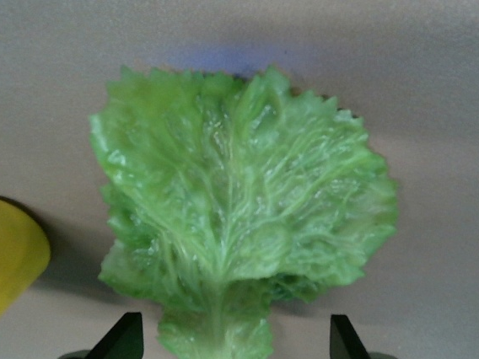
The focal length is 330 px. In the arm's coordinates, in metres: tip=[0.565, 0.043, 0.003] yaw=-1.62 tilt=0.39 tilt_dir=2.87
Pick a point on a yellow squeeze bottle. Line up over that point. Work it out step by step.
Yellow squeeze bottle: at (19, 253)
Where the gripper would land: (239, 322)
Offset right in the image ≈ -0.093 m
Offset up in the image ≈ 0.045 m
Image right, in the arm's axes = (cos(yaw), sin(yaw)) = (cos(-1.62), sin(-1.62)) = (-0.049, -0.999)
Image up, in the arm's axes = (-sin(yaw), cos(yaw)) = (0.999, -0.049)
Move = offset right × image right + offset up × image up = -0.093 × (-0.049, -0.999) + 0.045 × (0.999, -0.049) = (0.050, 0.091) m
Target = tip + move = (0.565, 0.043) + (0.050, 0.091) = (0.615, 0.134) m
Length of the move = √(0.050² + 0.091²) = 0.104 m
Already lined up (within 0.02 m)? 0.104 ≥ 0.02, so no
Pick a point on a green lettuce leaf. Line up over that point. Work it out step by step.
Green lettuce leaf: at (250, 195)
Where the gripper would land: (239, 322)
Offset right in the image ≈ 0.007 m
Offset up in the image ≈ 0.074 m
Image right, in the arm's axes = (cos(yaw), sin(yaw)) = (cos(-1.62), sin(-1.62)) = (-0.049, -0.999)
Image up, in the arm's axes = (-sin(yaw), cos(yaw)) = (0.999, -0.049)
Move = offset right × image right + offset up × image up = 0.007 × (-0.049, -0.999) + 0.074 × (0.999, -0.049) = (0.074, -0.011) m
Target = tip + move = (0.565, 0.043) + (0.074, -0.011) = (0.639, 0.032) m
Length of the move = √(0.074² + (-0.011)²) = 0.075 m
Already lined up (within 0.02 m)? 0.075 ≥ 0.02, so no
